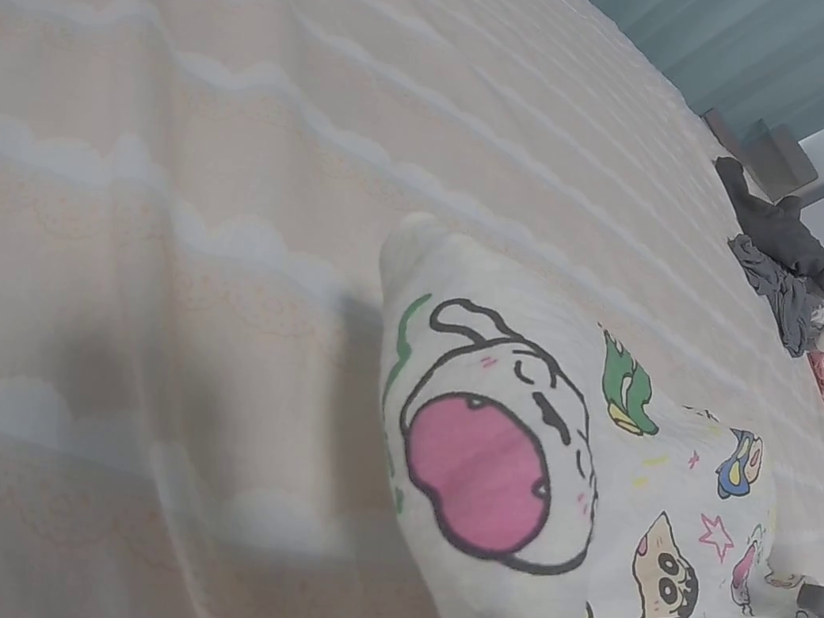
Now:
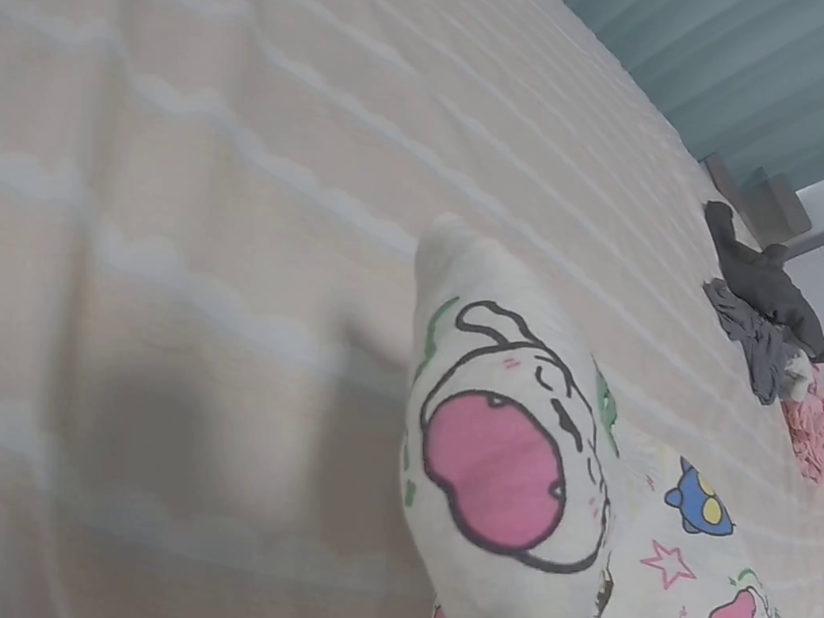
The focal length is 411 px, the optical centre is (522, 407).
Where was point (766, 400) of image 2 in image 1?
[795, 352]
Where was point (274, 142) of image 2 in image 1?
[340, 117]
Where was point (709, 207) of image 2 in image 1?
[720, 164]
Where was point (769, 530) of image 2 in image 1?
[812, 479]
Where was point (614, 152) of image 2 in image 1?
[631, 115]
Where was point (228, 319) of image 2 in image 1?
[336, 299]
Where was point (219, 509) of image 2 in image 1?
[363, 500]
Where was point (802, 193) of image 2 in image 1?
[804, 143]
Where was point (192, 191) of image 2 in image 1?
[271, 168]
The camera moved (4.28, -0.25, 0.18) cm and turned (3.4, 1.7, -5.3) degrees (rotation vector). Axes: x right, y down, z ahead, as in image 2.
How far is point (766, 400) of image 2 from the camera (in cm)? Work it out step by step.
In image 1: (795, 352)
Lens distortion: too large to triangulate
Depth ≈ 68.6 cm
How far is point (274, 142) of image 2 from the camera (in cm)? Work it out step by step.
In image 1: (340, 117)
Lens distortion: too large to triangulate
Depth ≈ 15.4 cm
